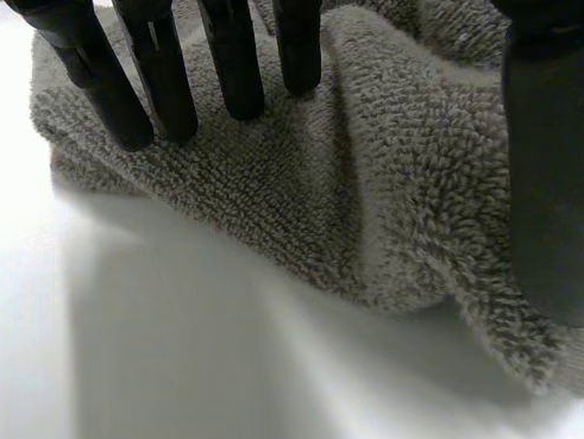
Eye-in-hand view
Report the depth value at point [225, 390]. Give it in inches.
5.7 inches.
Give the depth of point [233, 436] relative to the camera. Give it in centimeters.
13.6 centimeters.
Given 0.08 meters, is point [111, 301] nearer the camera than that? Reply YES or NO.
NO.
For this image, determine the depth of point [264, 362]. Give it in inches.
6.0 inches.
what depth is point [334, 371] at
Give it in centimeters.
14.9 centimeters.
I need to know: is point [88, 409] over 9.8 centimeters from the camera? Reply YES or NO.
YES.
